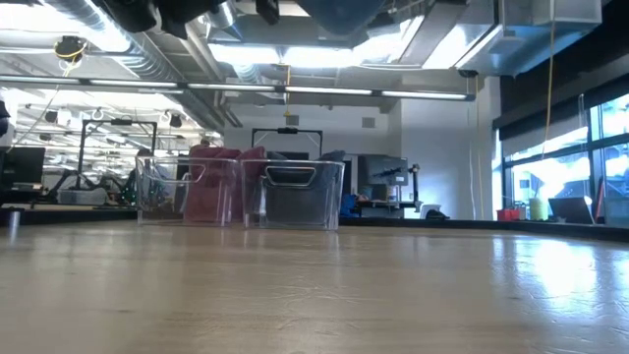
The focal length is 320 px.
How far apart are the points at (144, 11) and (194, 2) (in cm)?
6.7
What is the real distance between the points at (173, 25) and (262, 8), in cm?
12.9
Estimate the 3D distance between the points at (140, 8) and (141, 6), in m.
0.003
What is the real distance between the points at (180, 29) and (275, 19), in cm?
13.9
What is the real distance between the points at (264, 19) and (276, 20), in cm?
1.7
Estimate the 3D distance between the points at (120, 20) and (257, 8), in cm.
18.8
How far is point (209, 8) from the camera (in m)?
0.446
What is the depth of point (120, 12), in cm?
41.8
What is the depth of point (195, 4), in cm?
43.7
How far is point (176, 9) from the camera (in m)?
0.442
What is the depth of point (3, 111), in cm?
41.0
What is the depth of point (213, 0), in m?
0.435
